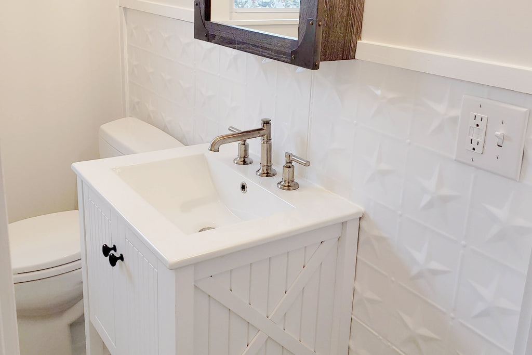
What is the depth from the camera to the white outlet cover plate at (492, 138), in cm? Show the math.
Edge pixels: (497, 101), (485, 170)
True span across the line of sight ≈ 11.8 cm
Span in the image = sqrt((497 - 485)^2 + (170 - 101)^2) = 70 px
Focal length ≈ 560 px
Depth = focal length * true span / span in the image = 560 * 11.8 / 70 = 94.4 cm
